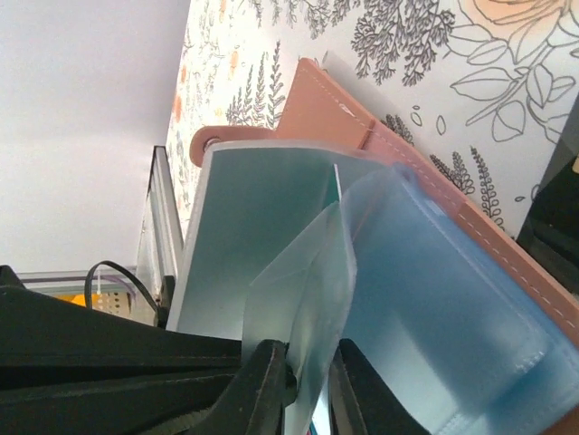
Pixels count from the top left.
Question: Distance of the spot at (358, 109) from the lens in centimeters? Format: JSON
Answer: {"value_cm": 13.0}

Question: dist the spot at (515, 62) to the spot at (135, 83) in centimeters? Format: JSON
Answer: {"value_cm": 47.4}

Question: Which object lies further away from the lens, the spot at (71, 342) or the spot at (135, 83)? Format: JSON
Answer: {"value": "spot at (135, 83)"}

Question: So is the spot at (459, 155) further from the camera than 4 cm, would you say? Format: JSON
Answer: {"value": true}

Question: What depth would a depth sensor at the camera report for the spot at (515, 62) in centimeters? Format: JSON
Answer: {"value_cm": 8.8}

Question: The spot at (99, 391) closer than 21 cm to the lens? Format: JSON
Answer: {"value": true}

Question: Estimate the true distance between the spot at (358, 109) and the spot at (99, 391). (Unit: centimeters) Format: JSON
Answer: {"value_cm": 10.8}

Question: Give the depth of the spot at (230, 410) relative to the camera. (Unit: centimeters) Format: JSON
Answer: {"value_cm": 6.0}

